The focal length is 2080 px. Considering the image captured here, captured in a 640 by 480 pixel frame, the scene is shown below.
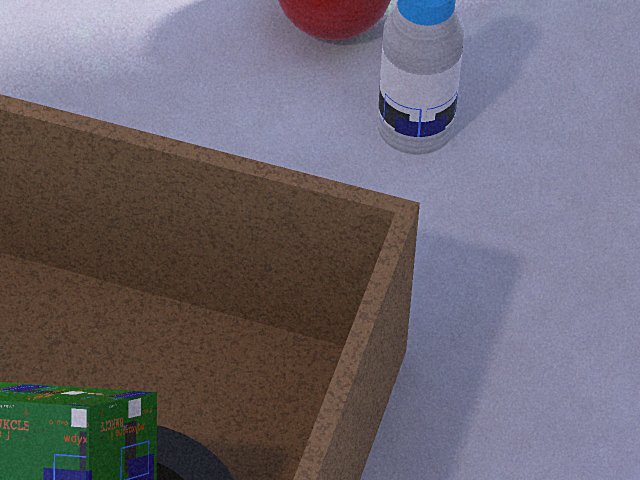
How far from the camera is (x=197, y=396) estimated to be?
1.032 metres

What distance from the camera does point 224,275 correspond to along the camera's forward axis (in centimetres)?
103.8

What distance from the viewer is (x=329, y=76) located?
117.2cm

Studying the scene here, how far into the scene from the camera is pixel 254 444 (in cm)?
101.6

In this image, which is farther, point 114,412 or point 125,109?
point 125,109

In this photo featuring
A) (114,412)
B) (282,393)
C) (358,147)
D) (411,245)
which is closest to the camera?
(114,412)

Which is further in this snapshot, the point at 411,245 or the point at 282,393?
the point at 282,393

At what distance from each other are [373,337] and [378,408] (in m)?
0.089

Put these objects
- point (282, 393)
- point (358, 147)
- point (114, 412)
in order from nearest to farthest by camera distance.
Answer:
1. point (114, 412)
2. point (282, 393)
3. point (358, 147)

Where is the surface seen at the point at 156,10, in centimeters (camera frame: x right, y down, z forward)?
(-9.4, -13.3, 120.1)

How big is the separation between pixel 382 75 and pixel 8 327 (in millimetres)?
239

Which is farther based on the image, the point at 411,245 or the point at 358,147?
the point at 358,147

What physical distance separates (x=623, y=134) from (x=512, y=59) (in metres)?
0.080

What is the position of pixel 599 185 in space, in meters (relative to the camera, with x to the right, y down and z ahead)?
(0.152, -0.030, 1.127)

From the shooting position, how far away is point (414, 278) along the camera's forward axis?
1085 millimetres

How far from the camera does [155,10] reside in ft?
3.940

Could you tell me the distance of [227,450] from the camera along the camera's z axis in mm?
1013

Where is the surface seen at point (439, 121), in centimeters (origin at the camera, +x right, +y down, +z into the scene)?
(6.4, -6.4, 112.0)

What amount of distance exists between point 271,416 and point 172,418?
0.049m

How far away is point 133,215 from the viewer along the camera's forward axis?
1023 mm

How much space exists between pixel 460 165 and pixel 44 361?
254mm

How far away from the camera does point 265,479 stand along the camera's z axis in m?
1.004

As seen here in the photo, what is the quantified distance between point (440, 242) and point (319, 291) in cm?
10.3
